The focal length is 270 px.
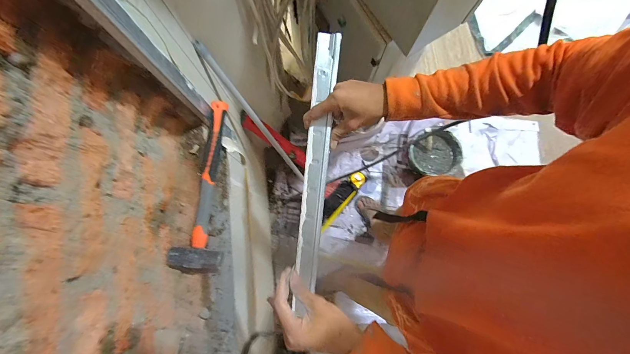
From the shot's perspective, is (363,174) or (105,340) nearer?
(105,340)

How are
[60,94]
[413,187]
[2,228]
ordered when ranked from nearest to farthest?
[2,228] → [60,94] → [413,187]

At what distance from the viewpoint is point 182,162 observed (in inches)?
24.38

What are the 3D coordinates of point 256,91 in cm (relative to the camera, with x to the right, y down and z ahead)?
(-24.8, -35.8, 115.5)

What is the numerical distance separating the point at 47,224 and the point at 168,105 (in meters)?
0.320

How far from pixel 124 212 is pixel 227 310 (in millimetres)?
286

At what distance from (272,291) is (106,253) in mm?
898

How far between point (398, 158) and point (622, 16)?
1704 millimetres

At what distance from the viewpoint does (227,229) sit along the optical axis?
23.24 inches

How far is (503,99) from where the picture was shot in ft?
1.319

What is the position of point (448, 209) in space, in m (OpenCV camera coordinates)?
(0.208, 0.050, 0.428)

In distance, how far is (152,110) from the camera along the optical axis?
54.2 cm

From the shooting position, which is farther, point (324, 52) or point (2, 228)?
point (324, 52)

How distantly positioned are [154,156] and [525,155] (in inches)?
67.44

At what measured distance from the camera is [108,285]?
37.9cm

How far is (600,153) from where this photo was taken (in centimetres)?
20.4

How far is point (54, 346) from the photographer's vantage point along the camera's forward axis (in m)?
0.295

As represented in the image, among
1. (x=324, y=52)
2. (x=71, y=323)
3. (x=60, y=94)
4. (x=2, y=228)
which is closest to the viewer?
(x=2, y=228)

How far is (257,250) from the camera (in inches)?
50.00

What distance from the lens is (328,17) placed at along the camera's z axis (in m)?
0.865

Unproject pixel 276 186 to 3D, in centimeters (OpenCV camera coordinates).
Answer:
(-19.7, 5.0, 140.1)

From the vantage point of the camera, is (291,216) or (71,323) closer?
(71,323)

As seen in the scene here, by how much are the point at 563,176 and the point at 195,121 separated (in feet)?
2.063
